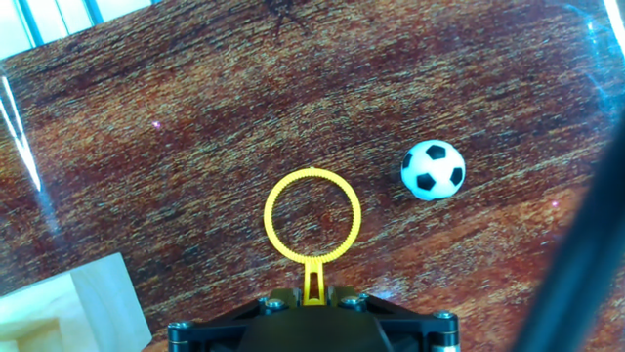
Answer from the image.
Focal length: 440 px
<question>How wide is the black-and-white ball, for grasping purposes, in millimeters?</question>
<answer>33 mm.</answer>
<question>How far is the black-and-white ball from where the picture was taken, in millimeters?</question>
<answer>234 mm.</answer>
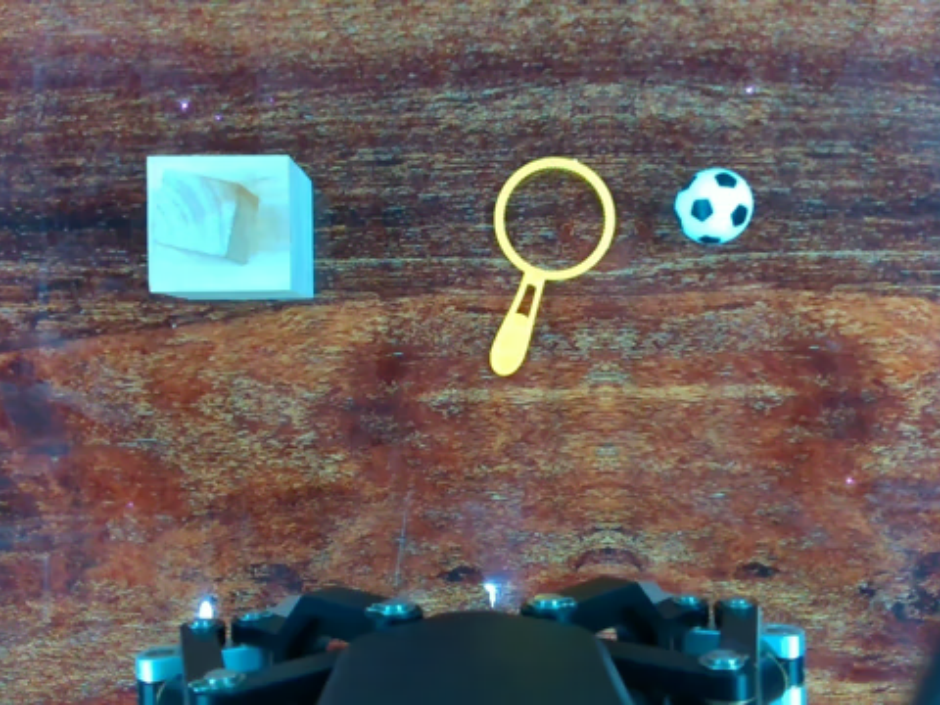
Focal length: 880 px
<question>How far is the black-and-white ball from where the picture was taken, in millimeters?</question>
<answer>396 mm.</answer>
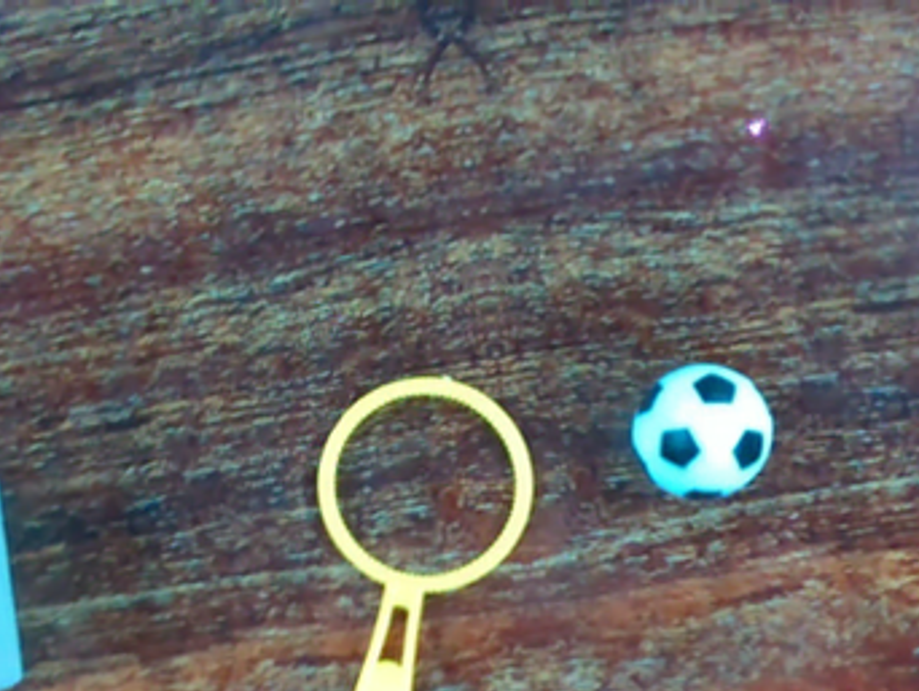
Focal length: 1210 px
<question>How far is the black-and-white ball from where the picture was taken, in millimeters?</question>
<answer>297 mm.</answer>
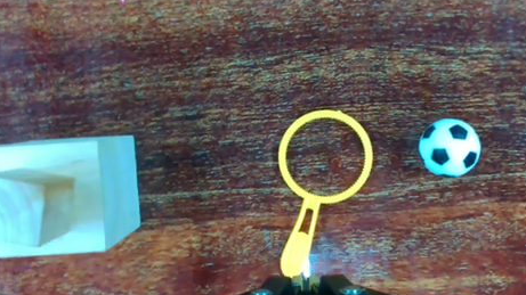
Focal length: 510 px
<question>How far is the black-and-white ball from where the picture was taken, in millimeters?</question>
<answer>288 mm.</answer>
